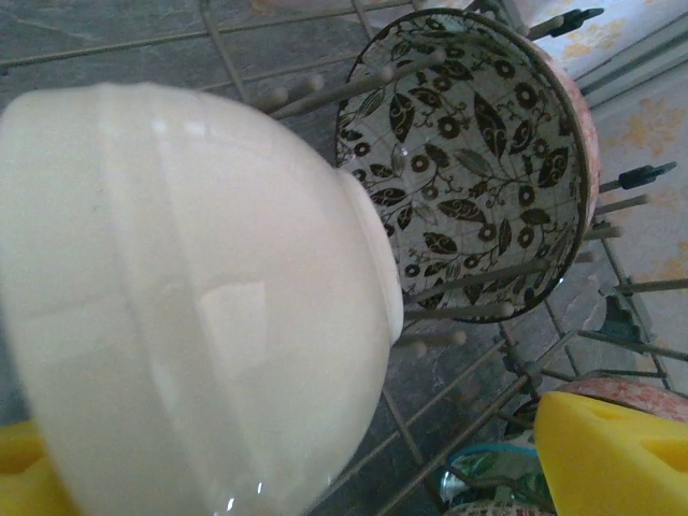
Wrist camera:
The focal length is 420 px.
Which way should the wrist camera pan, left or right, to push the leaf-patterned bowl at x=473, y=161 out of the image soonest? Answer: left
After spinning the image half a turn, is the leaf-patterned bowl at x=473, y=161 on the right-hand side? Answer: no
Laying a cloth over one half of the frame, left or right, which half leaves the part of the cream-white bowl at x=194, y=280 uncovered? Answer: right
